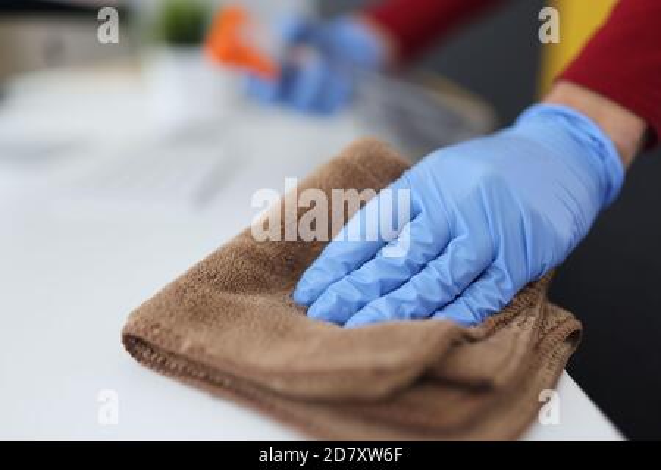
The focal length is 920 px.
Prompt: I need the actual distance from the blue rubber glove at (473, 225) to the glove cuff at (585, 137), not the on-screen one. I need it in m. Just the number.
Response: 0.129

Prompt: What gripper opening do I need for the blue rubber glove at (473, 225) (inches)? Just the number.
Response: 3.7

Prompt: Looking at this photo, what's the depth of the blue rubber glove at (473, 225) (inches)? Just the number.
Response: 20.7

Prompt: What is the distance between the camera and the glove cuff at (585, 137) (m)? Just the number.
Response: 0.602

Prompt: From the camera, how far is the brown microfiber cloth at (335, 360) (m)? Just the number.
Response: 0.423

